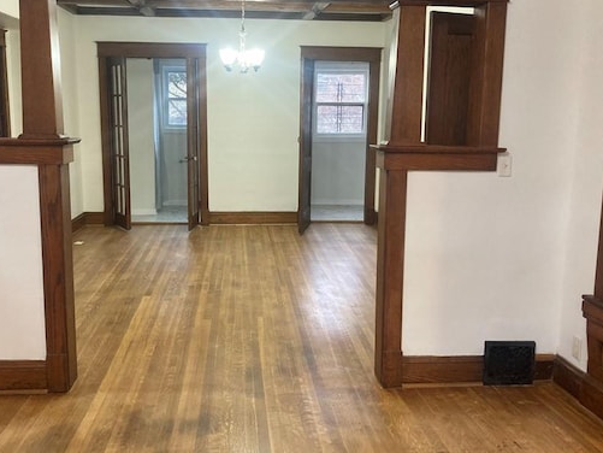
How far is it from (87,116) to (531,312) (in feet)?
19.9

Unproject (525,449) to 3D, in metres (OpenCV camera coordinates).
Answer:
(1.00, 1.00, 2.67)

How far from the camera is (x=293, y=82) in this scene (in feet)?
25.1

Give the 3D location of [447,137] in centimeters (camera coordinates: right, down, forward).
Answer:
(82, -50, 332)

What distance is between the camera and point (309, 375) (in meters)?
3.42

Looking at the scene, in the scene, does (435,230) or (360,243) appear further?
(360,243)

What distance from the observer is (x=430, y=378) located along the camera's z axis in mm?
3290

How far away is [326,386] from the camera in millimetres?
3277

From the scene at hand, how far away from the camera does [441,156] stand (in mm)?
3088

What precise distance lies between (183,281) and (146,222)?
2.92 m

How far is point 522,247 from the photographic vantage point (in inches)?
128

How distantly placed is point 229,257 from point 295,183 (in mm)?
2094

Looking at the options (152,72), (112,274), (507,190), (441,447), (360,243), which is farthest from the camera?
(152,72)

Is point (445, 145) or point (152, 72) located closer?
point (445, 145)

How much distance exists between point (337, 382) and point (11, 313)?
1777 mm

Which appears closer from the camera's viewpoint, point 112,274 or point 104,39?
point 112,274

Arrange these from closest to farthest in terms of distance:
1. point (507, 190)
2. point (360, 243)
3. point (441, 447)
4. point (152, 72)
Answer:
1. point (441, 447)
2. point (507, 190)
3. point (360, 243)
4. point (152, 72)

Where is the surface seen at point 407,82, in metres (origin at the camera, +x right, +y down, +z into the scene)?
(0.55, -0.75, 3.04)

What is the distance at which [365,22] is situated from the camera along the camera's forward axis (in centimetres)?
752

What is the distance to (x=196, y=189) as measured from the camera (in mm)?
7684

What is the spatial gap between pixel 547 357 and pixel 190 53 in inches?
223

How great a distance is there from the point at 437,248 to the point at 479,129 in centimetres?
67

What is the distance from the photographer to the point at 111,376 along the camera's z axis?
3.33 meters
